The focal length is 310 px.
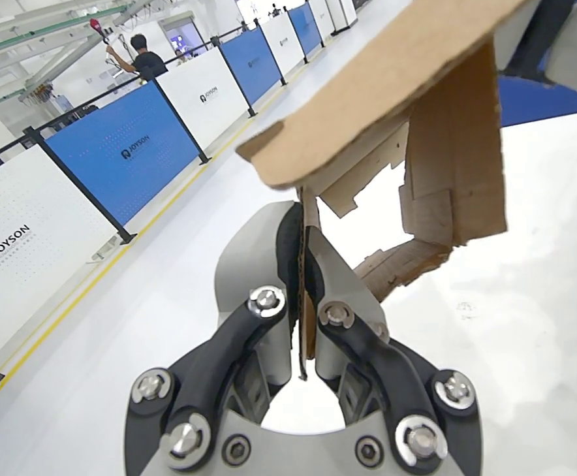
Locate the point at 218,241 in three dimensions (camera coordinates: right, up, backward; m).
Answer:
(-0.452, -0.026, -2.061)

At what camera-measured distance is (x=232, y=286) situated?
10.2cm

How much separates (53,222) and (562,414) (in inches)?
113.26

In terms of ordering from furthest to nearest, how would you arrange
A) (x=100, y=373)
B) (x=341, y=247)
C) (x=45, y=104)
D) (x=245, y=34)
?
(x=45, y=104) > (x=245, y=34) > (x=100, y=373) > (x=341, y=247)

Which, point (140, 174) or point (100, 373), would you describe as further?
point (140, 174)

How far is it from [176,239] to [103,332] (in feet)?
2.615

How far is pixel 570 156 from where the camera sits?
1.386 feet

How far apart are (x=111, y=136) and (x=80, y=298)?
1.421 meters

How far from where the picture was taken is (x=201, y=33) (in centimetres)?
605.1

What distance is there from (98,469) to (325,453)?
1.543m

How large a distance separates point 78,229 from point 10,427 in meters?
1.390

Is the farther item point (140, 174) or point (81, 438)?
point (140, 174)

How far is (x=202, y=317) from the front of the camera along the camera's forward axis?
5.115 ft

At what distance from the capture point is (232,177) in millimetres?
2860

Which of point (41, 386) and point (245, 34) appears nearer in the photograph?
point (41, 386)

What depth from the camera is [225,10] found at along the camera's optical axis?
19.731ft

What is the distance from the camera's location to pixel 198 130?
142.90 inches

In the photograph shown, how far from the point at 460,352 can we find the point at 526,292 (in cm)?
9.9

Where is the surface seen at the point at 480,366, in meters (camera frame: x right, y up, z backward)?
(0.182, -0.122, -0.284)

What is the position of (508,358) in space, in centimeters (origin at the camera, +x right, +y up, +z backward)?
(20.6, -11.3, -27.8)

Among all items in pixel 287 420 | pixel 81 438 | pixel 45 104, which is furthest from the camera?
pixel 45 104

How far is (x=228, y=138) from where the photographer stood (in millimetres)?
4041

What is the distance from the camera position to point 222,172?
3.114m
